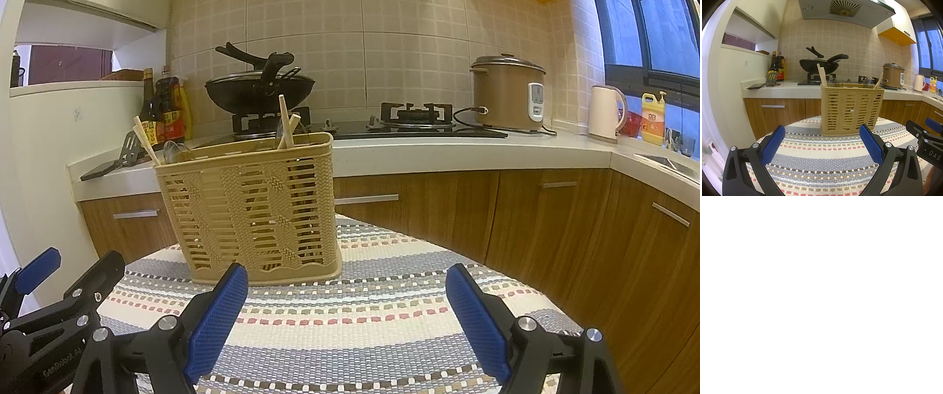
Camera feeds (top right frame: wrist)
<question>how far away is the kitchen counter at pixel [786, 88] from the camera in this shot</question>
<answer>~0.407 m</answer>
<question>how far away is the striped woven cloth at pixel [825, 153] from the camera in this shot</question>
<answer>~0.197 m</answer>
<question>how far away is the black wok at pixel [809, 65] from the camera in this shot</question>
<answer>~0.600 m</answer>
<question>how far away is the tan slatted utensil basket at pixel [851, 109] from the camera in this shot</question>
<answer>~0.234 m</answer>
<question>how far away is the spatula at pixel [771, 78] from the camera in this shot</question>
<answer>~0.468 m</answer>
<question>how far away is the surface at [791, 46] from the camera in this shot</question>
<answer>~0.860 m</answer>
